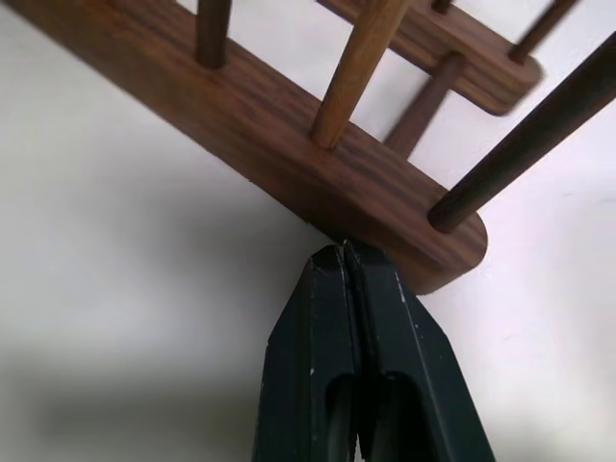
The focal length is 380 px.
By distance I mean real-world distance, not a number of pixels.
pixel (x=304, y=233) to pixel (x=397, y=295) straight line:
0.05 metres
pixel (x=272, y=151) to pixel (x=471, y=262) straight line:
0.06 metres
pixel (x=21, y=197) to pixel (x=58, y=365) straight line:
0.04 metres
